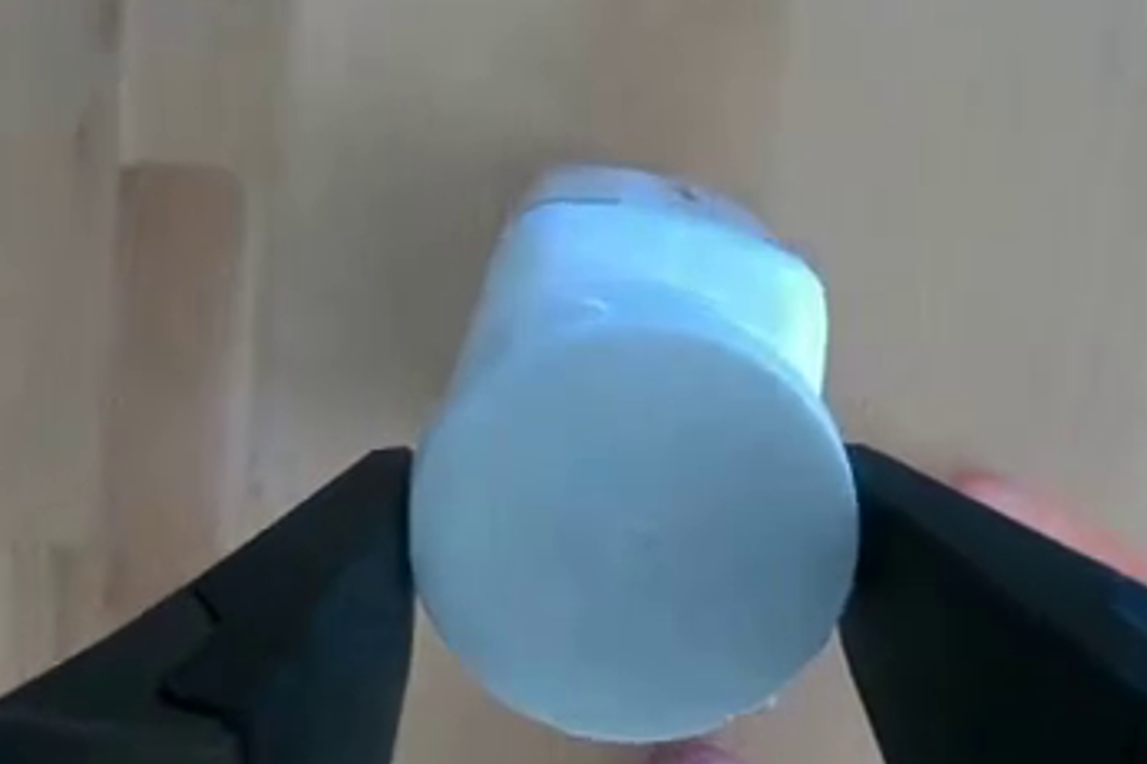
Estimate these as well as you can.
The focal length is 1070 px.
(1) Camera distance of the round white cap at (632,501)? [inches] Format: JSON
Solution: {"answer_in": 3.5}
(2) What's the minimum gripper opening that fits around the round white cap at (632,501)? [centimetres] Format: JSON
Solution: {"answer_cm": 3.7}
